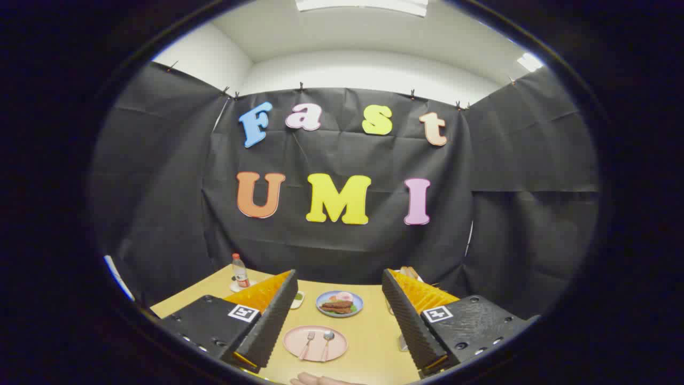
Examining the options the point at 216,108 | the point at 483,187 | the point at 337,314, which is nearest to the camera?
the point at 337,314

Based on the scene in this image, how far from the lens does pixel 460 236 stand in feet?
2.996

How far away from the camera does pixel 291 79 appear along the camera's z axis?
40.53 inches

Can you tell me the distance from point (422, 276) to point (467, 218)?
0.523 meters

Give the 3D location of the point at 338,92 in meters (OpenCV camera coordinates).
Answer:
(-0.059, -0.850, 1.009)

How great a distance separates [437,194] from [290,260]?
1001 millimetres

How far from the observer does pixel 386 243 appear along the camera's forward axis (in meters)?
0.946

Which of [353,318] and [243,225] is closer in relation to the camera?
[353,318]

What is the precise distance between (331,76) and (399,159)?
940 millimetres

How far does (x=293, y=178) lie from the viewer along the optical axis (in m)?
0.963

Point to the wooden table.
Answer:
(374, 341)

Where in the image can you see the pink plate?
[316,343]

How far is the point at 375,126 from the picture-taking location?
3.268ft

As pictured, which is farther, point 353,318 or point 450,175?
point 450,175

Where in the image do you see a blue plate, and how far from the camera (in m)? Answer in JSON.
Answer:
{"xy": [340, 303], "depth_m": 0.591}

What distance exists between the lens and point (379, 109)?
100.3cm

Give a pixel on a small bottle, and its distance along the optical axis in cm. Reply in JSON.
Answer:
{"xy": [240, 272], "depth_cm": 55.6}

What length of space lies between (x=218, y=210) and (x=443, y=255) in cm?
151.7

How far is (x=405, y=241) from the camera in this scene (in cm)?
94.9

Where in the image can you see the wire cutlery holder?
(402, 341)

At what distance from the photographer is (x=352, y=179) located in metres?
0.973

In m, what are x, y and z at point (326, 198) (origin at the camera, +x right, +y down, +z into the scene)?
(-0.115, 0.014, 0.960)
